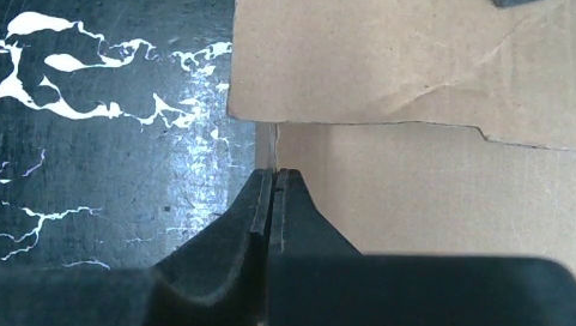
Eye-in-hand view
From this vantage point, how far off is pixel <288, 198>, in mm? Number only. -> 118
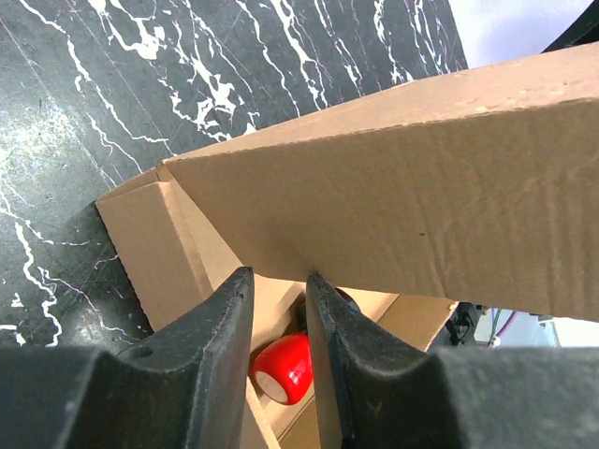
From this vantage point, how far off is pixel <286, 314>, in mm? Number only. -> 270
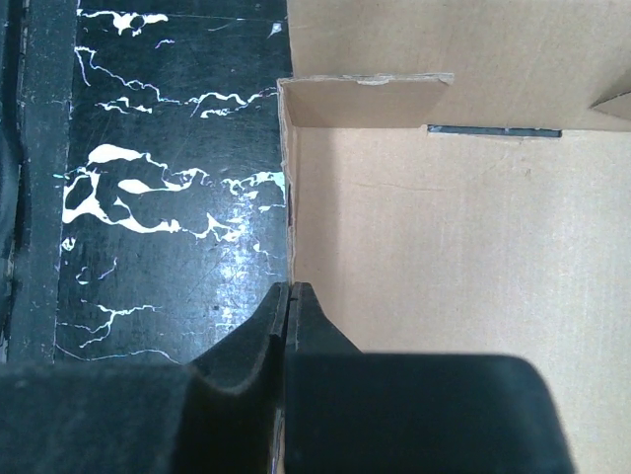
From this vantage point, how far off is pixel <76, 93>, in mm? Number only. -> 205
